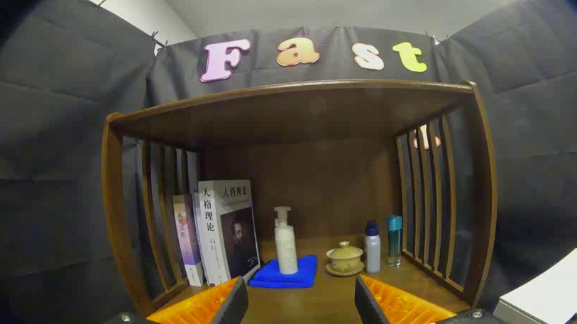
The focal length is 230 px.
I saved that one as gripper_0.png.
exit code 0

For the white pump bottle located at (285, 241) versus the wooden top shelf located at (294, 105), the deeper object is the white pump bottle.
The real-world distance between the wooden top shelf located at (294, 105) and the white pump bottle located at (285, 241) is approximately thirty-three centimetres.
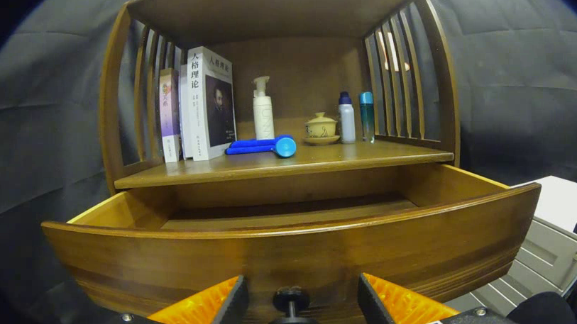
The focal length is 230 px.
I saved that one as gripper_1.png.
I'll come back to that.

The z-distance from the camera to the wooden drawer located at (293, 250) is fourteen centimetres.
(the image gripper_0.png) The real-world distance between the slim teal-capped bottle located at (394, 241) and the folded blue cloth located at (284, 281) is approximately twenty-seven centimetres.
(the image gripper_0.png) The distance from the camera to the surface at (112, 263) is sixty-six centimetres.
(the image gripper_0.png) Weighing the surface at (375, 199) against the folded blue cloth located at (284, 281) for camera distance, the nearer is the folded blue cloth located at (284, 281).
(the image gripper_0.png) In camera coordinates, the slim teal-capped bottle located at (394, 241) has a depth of forty-six centimetres.
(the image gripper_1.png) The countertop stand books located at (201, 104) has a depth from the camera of forty-one centimetres.
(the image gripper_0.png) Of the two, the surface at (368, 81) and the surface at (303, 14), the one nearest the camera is the surface at (368, 81).
